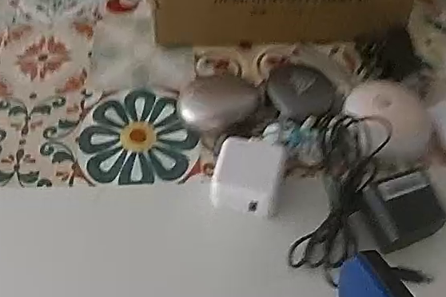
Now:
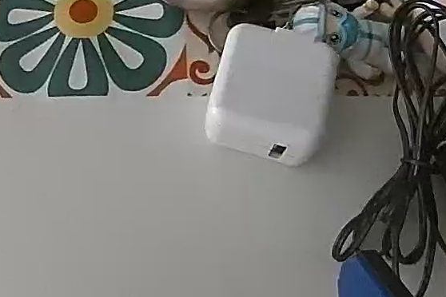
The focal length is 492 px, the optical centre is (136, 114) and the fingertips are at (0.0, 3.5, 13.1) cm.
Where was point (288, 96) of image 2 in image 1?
[257, 173]
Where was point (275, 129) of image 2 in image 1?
[250, 193]
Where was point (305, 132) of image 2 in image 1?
[265, 192]
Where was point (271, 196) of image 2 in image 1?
[251, 241]
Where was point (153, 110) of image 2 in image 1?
[179, 191]
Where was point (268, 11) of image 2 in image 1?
[249, 130]
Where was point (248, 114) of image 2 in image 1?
[233, 185]
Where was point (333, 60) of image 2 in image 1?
[285, 153]
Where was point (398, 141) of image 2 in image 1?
[326, 198]
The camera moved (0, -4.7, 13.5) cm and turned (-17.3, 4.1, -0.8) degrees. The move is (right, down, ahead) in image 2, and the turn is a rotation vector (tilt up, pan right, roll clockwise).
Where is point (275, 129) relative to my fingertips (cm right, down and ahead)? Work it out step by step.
In image 1: (250, 193)
Lens distortion: small
Without the rotation = (250, 193) rotated by (17.3, -4.1, 0.8) degrees = (213, 45)
Disparity in y = 45 - 129 = -84 px
Pixels from centre = 45 - 114 = -69 px
Depth = (focal length · move down - pixels from centre · move ahead) / disparity = (492 · (-4.7) - (-69) · 13.5) / (-84) = (-2312.4 - (-931.5)) / (-84) = -1380.9 / (-84) = 16.4 cm
Right of the camera ≈ 4.8 cm
Down from the camera ≈ 0.5 cm
Offset = (right, down, depth) - fingertips = (4.8, 0.5, 16.4) - (0.0, 3.5, 13.1) = (4.8, -3.0, 3.3) cm
Is that point where the fingertips would close? no
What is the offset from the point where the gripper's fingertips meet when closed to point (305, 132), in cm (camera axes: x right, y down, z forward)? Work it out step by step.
In image 1: (265, 192)
Lens distortion: small
Without the rotation = (265, 192) rotated by (17.3, -4.1, 0.8) degrees = (227, 44)
Disparity in y = 44 - 132 = -88 px
Pixels from centre = 44 - 114 = -70 px
Depth = (focal length · move down - pixels from centre · move ahead) / disparity = (492 · (-4.7) - (-70) · 13.5) / (-88) = (-2312.4 - (-945)) / (-88) = -1367.4 / (-88) = 15.5 cm
Right of the camera ≈ 5.6 cm
Down from the camera ≈ 0.6 cm
Offset = (right, down, depth) - fingertips = (5.6, 0.6, 15.5) - (0.0, 3.5, 13.1) = (5.6, -2.9, 2.4) cm
Is that point where the fingertips would close? no
